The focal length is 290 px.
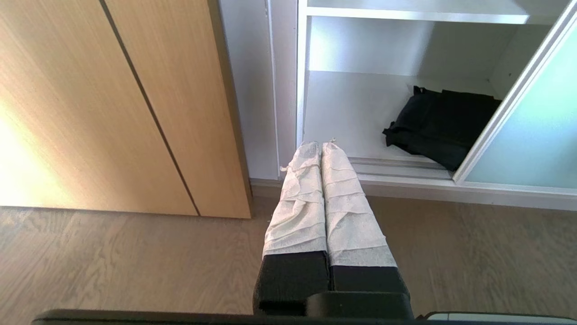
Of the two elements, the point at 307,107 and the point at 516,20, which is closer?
the point at 516,20

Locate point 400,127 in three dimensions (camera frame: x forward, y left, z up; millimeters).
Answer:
(948, -356, 121)

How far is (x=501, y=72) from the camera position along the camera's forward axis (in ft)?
3.677

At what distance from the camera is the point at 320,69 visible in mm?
1261

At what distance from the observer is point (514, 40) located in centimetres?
105.8

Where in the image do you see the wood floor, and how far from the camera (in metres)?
[135, 262], 0.803 metres

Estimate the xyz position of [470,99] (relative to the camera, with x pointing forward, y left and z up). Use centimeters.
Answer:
(100.9, -62.4, 22.9)

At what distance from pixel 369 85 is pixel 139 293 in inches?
42.08

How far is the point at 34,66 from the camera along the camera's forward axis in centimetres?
50.6

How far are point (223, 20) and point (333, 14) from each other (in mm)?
241

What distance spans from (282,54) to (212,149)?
25.0 cm

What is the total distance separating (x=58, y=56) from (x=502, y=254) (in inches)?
44.16

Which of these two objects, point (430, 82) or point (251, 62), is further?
point (430, 82)

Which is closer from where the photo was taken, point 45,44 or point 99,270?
point 45,44

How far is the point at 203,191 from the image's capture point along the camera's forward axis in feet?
2.525

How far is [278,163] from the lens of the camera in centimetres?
84.6

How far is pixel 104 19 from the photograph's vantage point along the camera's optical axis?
1.420ft

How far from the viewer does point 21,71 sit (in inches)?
20.34
